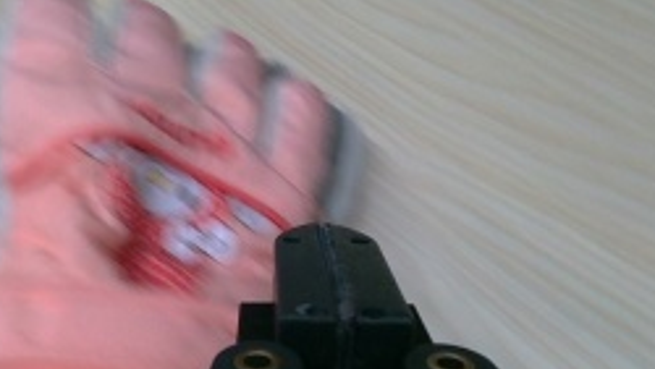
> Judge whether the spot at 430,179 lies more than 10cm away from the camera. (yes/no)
Yes
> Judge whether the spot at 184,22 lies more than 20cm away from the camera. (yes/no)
Yes
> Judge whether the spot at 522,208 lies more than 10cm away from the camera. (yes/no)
Yes
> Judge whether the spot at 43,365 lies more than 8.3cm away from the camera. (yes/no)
Yes
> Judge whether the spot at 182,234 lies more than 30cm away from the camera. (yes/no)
No
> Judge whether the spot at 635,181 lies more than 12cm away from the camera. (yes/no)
Yes
